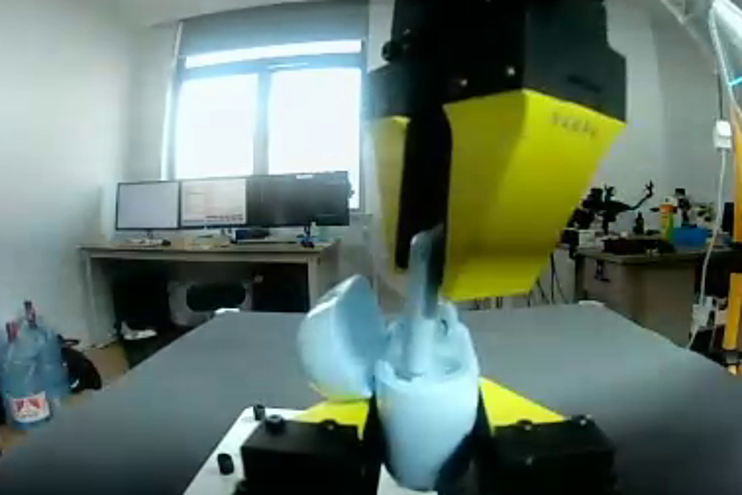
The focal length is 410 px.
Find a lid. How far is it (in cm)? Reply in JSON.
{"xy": [338, 338], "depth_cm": 8.8}
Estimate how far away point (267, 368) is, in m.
0.427
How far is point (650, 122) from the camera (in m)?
2.758
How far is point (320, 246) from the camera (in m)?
2.155
